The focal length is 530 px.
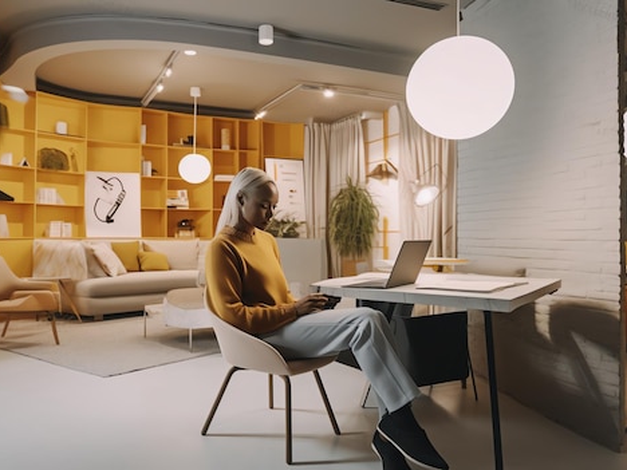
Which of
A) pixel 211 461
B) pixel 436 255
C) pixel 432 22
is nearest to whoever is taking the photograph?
pixel 211 461

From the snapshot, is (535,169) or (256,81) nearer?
(535,169)

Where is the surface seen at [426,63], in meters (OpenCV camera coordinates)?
(0.52, -0.78, 2.44)

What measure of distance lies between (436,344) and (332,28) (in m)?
3.75

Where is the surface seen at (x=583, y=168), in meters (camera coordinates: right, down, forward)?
(1.34, -0.33, 2.68)

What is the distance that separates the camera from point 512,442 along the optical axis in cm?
247

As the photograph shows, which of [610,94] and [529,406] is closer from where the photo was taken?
[610,94]

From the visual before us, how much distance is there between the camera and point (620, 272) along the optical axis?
8.20ft

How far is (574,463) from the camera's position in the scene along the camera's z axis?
7.37 feet

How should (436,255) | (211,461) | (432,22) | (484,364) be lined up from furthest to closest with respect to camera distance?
(436,255) > (432,22) > (484,364) > (211,461)

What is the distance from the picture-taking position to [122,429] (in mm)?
2611

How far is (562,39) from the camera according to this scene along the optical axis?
281 centimetres

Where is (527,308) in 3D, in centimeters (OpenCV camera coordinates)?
(121, 42, 303)

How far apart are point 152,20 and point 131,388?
349 centimetres

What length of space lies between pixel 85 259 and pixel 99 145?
7.21ft

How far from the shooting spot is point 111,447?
238 centimetres

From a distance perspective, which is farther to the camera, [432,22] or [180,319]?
[432,22]

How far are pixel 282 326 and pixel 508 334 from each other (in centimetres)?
168

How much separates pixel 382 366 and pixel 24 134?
6578 millimetres

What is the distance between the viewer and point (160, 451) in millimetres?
2326

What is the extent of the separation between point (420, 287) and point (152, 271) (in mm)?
5347

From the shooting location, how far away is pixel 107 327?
216 inches

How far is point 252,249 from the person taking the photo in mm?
2338
